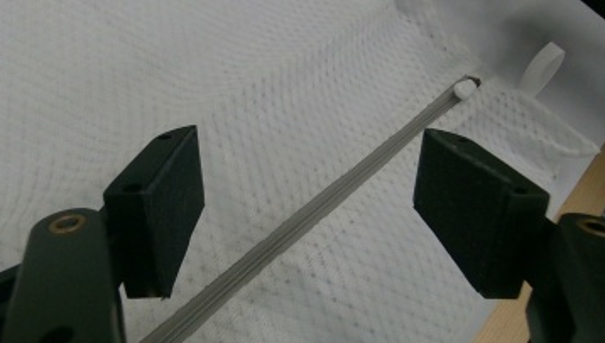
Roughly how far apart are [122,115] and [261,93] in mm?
73

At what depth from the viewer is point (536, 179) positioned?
0.783ft

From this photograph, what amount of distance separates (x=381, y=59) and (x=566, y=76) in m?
0.168

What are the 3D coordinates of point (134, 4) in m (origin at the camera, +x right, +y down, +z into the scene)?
(-0.097, -0.097, 0.204)

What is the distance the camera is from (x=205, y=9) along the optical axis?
0.718 ft

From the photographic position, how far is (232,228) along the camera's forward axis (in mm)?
169

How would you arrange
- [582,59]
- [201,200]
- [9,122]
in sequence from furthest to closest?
[582,59] → [9,122] → [201,200]

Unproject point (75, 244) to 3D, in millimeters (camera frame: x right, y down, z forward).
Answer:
(-41, 13, 65)

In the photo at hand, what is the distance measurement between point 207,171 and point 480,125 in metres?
0.179

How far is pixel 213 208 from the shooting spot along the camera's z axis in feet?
0.559

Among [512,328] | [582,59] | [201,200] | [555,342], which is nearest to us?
[555,342]

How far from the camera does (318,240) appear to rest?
179 millimetres

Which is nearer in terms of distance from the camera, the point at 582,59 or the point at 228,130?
the point at 228,130

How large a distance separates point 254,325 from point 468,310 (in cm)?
10.8

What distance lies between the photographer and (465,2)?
0.303 meters

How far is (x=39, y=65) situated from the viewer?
0.567 ft

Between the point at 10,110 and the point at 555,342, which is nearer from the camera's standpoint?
the point at 555,342

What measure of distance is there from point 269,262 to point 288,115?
0.270 feet

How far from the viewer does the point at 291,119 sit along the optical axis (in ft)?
0.671

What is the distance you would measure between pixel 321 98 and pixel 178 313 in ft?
0.450

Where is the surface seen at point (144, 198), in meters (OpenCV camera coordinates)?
(-0.032, 0.005, 0.073)

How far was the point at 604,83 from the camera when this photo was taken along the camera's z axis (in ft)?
1.020
